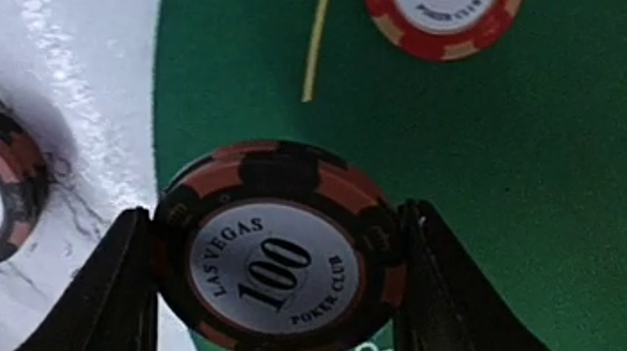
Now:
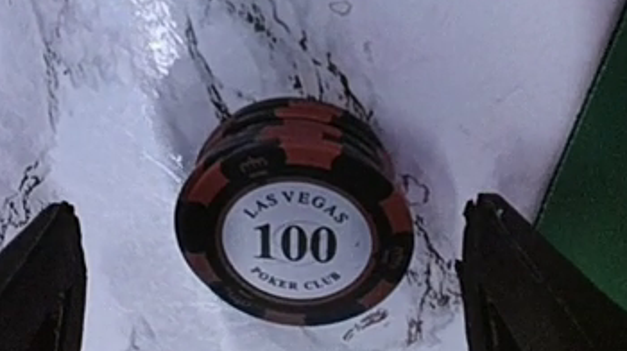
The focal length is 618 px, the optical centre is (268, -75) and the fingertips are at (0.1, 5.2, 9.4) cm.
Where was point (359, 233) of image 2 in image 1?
out of view
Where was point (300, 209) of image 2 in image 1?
out of view
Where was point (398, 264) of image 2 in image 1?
[20, 208]
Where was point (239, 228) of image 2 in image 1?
out of view
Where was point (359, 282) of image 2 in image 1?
[4, 224]
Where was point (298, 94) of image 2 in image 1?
out of view
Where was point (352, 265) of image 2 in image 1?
out of view
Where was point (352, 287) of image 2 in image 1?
[2, 228]
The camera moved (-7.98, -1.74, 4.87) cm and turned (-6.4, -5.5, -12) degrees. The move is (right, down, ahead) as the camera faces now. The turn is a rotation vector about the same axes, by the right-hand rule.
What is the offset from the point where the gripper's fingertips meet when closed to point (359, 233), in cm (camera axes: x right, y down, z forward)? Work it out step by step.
Same point in image 1: out of view, so can't triangulate
Estimated depth ≈ 9.3 cm
Right of the camera ≈ 1.5 cm
Down from the camera ≈ 5.1 cm
From the fingertips = (right, down, depth) - fingertips = (1.5, 5.1, 9.3) - (0.1, 5.2, 9.4) = (1.4, -0.1, -0.1) cm
If I closed now, would that point be between the fingertips? yes
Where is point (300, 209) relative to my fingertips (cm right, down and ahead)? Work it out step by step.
Same point in image 1: out of view, so can't triangulate
Estimated depth ≈ 9.4 cm
Right of the camera ≈ 0.5 cm
Down from the camera ≈ 4.6 cm
From the fingertips = (right, down, depth) - fingertips = (0.5, 4.6, 9.4) - (0.1, 5.2, 9.4) = (0.4, -0.6, 0.0) cm
If I closed now, would that point be between the fingertips? yes
